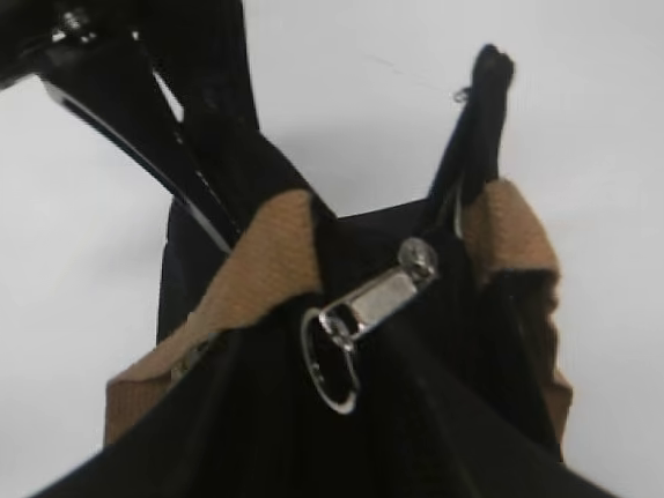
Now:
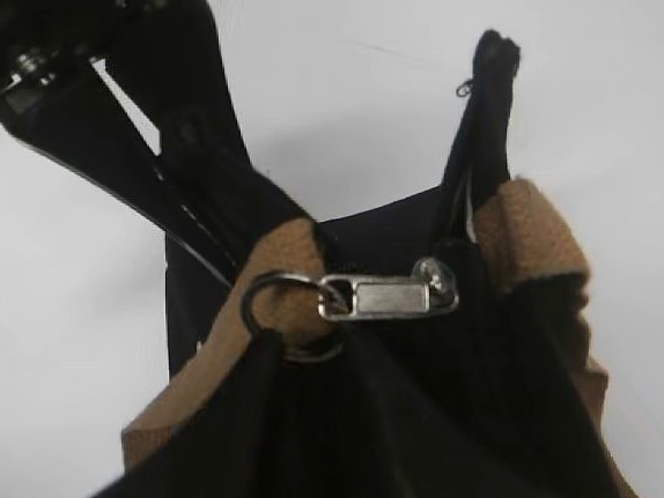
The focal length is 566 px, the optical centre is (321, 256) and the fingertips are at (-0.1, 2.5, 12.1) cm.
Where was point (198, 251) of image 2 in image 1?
[206, 216]
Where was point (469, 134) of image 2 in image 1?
[463, 136]
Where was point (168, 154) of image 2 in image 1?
[189, 120]
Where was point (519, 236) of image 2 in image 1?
[499, 230]
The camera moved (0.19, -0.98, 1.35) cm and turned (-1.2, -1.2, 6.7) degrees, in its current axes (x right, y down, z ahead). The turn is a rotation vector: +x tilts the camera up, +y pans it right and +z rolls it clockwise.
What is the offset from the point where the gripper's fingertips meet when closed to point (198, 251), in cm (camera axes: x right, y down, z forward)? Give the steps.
In image 1: (206, 216)
Lens distortion: small
With the camera's turn undone = (206, 216) rotated by (1.2, 1.2, -6.7) degrees = (214, 217)
Disparity in y = 217 - 251 = -34 px
Pixels from centre = 217 - 256 = -39 px
Depth = (focal length × move down - pixels from centre × move ahead) / disparity = (566 × (-0.98) - (-39) × 1.35) / (-34) = (-554.68 - (-52.65)) / (-34) = -502.03 / (-34) = 14.8 cm
Right of the camera = (x - centre x) × depth / focal length = (198 - 321) × 14.8 / 566 = -3.2 cm
Down from the camera = (y - centre y) × depth / focal length = (251 - 256) × 14.8 / 566 = -0.1 cm
From the fingertips = (right, down, depth) - fingertips = (-3.2, -0.1, 14.8) - (-0.1, 2.5, 12.1) = (-3.1, -2.6, 2.7) cm
Between the fingers? no
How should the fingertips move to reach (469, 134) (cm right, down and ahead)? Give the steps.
In image 1: (463, 136)
Lens distortion: small
With the camera's turn undone = (463, 136) rotated by (1.2, 1.2, -6.7) degrees = (461, 106)
Disparity in y = 106 - 134 = -28 px
Pixels from centre = 106 - 256 = -150 px
Depth = (focal length × move down - pixels from centre × move ahead) / disparity = (566 × (-0.98) - (-150) × 1.35) / (-28) = (-554.68 - (-202.5)) / (-28) = -352.18 / (-28) = 12.6 cm
Right of the camera = (x - centre x) × depth / focal length = (469 - 321) × 12.6 / 566 = 3.3 cm
Down from the camera = (y - centre y) × depth / focal length = (134 - 256) × 12.6 / 566 = -2.7 cm
From the fingertips = (right, down, depth) - fingertips = (3.3, -2.7, 12.6) - (-0.1, 2.5, 12.1) = (3.4, -5.2, 0.5) cm
Between the fingers? no
